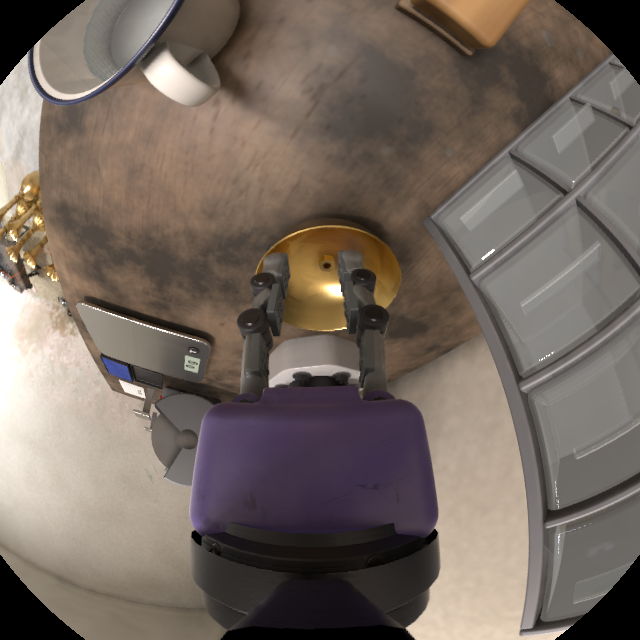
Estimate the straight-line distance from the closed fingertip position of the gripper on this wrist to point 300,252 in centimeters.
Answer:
8.2

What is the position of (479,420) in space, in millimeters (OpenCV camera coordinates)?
(249, 157, 293)

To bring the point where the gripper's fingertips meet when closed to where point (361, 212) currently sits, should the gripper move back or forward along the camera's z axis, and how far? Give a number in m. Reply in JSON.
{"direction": "forward", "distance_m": 0.045}

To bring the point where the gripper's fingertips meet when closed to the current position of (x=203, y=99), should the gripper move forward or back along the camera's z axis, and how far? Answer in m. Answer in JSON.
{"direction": "back", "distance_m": 0.068}

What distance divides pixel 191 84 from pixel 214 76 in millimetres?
31

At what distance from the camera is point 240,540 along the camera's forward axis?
32mm

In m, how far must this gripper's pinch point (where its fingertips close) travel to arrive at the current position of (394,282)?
0.089

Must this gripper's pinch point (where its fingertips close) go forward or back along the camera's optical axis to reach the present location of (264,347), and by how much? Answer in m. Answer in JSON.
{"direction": "back", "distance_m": 0.032}

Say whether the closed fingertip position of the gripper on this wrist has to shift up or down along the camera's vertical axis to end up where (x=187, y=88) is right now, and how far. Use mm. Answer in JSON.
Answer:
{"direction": "up", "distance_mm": 65}

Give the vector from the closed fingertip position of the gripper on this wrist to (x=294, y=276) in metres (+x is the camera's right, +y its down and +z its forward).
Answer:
(-0.020, -0.017, 0.091)

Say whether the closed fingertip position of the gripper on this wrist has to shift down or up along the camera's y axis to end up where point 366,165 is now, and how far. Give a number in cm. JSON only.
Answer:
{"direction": "up", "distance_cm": 8.5}

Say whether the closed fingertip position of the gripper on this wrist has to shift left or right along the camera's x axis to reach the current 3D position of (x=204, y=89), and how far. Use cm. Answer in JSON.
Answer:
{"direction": "left", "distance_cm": 4.2}

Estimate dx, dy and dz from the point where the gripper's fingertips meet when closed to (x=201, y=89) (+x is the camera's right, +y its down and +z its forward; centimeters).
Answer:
(-4.3, -6.7, -7.5)

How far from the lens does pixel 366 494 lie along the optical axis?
4.2 centimetres

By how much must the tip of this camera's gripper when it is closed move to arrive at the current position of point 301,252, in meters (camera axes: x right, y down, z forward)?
(-0.013, -0.035, 0.073)

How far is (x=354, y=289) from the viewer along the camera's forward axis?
10.7cm

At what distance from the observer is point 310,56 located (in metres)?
0.077

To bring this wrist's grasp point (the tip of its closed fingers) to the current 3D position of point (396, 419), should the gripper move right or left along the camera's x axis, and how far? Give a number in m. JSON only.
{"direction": "right", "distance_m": 0.023}
